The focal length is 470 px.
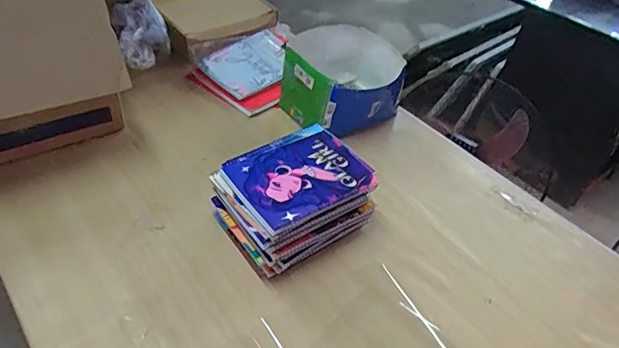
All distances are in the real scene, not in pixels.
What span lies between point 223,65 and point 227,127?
0.676 feet

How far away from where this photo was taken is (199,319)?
675 mm

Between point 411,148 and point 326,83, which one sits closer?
point 326,83

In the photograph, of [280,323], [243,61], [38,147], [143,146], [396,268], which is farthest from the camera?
[243,61]

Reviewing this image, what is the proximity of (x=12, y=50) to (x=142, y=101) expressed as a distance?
0.268 metres

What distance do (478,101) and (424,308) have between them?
7.360ft

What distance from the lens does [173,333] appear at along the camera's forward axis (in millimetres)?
652

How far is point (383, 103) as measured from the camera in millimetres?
1030

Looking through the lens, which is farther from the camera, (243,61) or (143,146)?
(243,61)

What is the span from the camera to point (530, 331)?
71.4cm

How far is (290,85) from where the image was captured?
1.028 m

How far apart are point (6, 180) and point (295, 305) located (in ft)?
2.090

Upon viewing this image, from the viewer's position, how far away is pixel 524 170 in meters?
2.632

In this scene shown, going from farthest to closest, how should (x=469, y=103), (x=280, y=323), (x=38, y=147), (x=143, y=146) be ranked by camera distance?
(x=469, y=103) → (x=143, y=146) → (x=38, y=147) → (x=280, y=323)

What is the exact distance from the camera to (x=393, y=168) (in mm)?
961

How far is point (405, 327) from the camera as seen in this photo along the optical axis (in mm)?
690

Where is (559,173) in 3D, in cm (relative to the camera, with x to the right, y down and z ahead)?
(132.5, -0.2, 252.2)

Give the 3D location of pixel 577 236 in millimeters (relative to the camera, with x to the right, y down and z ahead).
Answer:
(491, 115, 871)

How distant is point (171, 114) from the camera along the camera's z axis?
103.7 centimetres

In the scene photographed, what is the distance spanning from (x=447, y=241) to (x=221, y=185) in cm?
39.0

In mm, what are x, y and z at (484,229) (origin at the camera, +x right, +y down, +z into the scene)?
(312, 98, 844)

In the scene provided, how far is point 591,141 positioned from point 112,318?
249.1 cm
